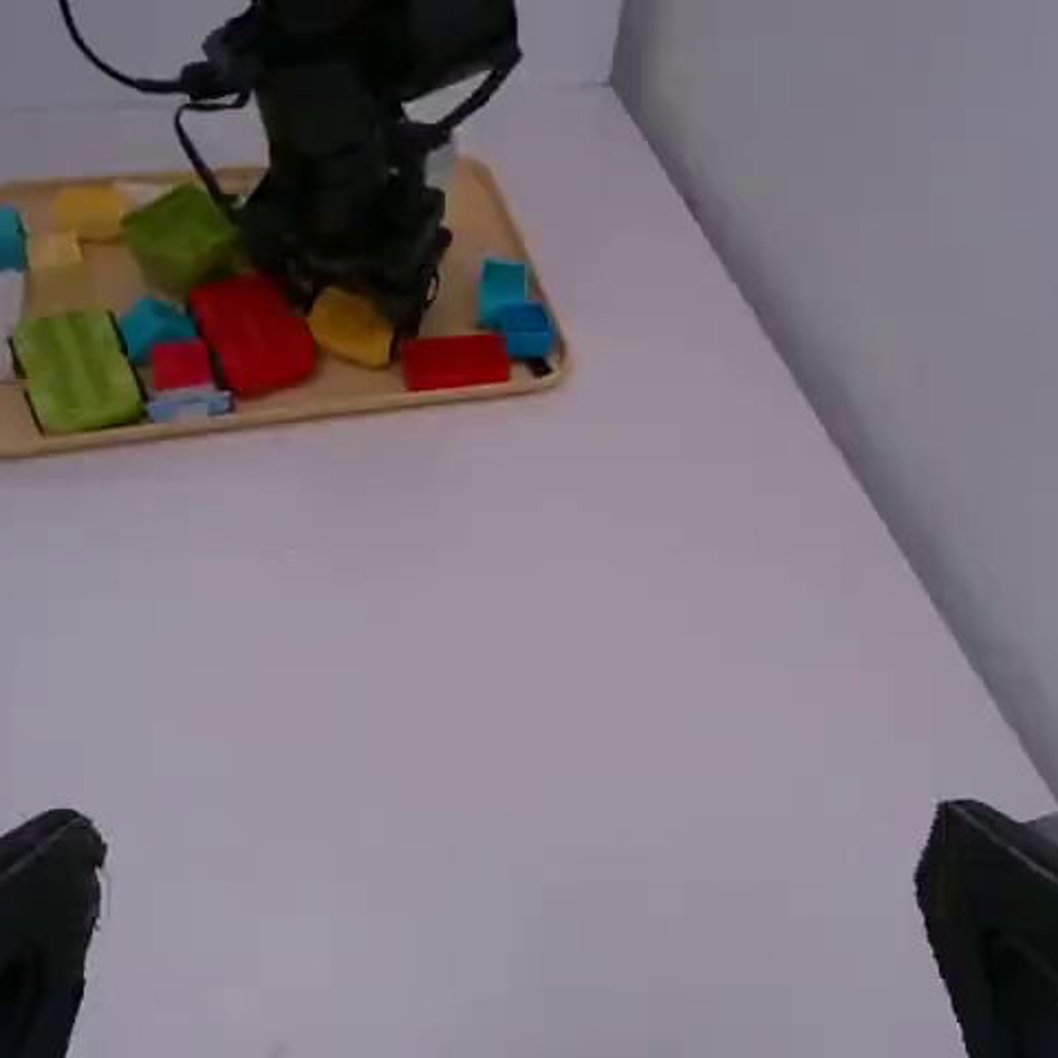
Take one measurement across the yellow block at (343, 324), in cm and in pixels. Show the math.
True size: about 5.5 cm
Edge pixels: (310, 312), (391, 343)
Size in the image = sqrt((391 - 310)^2 + (343 - 312)^2) = 87 px
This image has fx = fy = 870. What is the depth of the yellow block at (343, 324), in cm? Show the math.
Distance from the camera = focal length * true size / size in the image = 870 * 5.5 / 87 = 55.0 cm
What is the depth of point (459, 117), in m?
0.509
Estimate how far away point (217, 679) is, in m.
0.419
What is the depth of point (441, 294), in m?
0.604
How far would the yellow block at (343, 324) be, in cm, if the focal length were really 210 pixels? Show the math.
Distance from the camera = focal length * true size / size in the image = 210 * 5.5 / 87 = 13.3 cm
